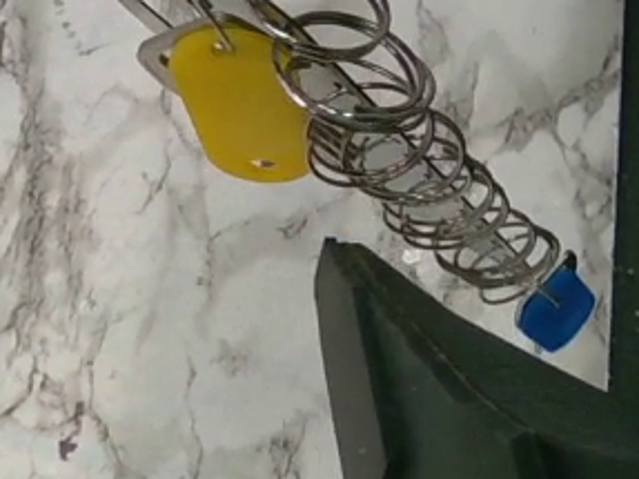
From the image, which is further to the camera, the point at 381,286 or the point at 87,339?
the point at 87,339

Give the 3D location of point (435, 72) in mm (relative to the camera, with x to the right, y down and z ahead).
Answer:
(48, -71, 376)

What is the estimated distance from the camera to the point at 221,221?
0.382 meters

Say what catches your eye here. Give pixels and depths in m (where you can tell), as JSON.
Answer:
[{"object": "keyring", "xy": [401, 134]}, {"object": "blue key", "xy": [555, 308]}, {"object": "yellow key", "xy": [243, 108], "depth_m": 0.142}]

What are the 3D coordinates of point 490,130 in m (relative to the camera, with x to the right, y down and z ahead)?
(0.067, -0.045, 0.362)

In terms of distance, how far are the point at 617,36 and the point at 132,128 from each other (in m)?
0.213

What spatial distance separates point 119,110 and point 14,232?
0.257ft

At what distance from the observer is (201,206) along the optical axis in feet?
1.268

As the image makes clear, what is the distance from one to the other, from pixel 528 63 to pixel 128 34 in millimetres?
192

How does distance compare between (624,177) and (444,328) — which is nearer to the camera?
(444,328)

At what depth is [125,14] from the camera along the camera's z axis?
1.404 feet

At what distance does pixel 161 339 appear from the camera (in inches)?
14.71

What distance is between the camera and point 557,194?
34.9cm

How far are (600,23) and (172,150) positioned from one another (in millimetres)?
189

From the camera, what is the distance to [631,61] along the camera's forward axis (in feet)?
1.186

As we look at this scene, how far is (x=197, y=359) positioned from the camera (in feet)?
1.204

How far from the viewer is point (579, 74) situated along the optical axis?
0.359 metres

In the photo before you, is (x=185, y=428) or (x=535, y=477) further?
(x=185, y=428)
